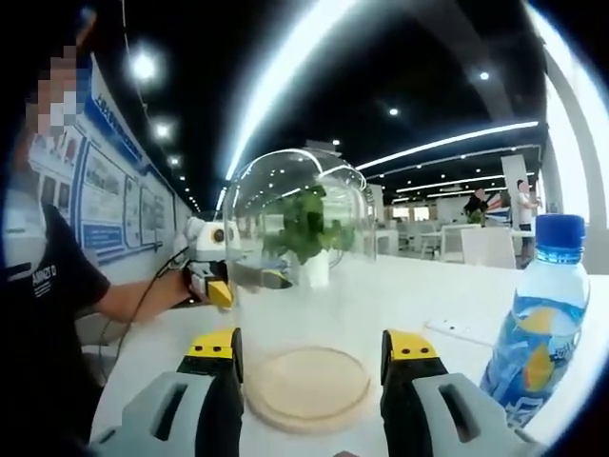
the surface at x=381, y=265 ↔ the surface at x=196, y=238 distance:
85.8cm
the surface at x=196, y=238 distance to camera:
29.1cm
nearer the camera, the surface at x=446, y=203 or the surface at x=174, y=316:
The surface at x=174, y=316
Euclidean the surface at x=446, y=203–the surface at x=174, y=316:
564.3cm
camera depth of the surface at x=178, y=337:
29.2cm
